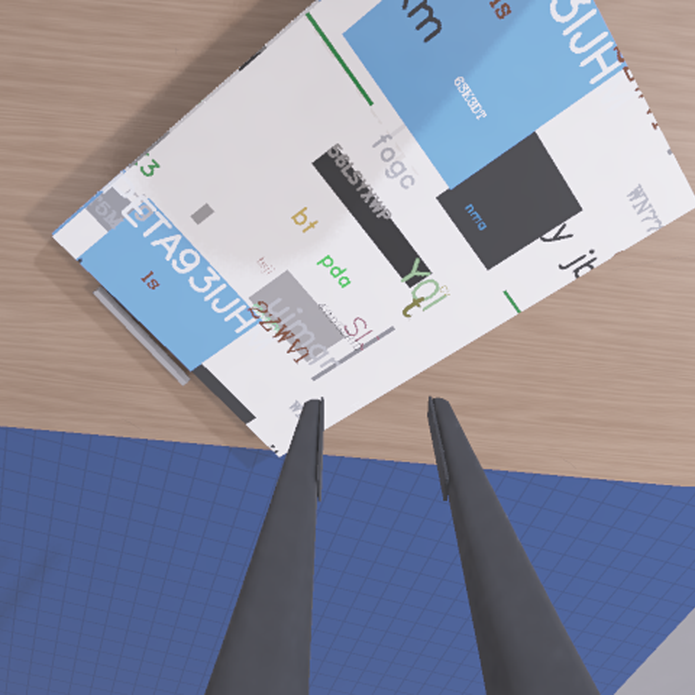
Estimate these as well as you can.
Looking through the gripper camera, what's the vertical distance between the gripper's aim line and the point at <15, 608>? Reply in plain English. Go 24.5 centimeters down.
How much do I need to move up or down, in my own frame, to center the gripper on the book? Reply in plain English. About 1.0 centimeters up.
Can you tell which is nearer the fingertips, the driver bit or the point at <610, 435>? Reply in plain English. It's the driver bit that's closer.
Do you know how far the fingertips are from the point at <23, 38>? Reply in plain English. The point at <23, 38> is 18.8 centimeters away.
